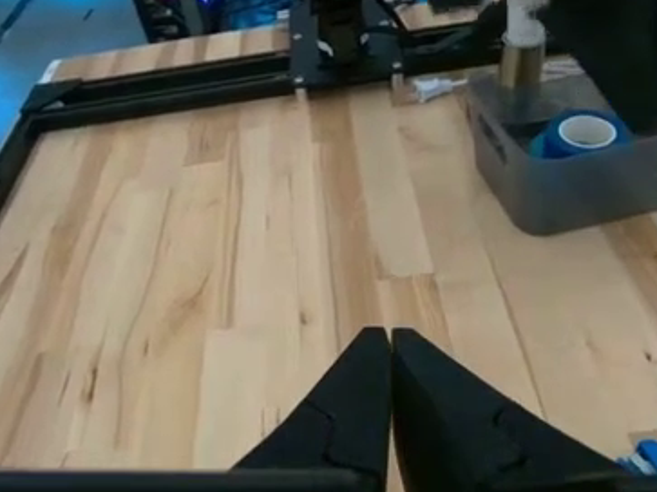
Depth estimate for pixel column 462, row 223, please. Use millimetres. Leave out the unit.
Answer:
483
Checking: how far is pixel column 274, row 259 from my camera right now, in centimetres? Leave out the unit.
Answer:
48.3
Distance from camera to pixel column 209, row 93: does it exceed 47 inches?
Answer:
no
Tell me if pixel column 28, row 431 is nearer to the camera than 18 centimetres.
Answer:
no
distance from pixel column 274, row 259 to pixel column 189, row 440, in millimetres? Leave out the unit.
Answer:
162
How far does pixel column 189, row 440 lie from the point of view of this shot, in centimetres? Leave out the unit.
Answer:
37.7
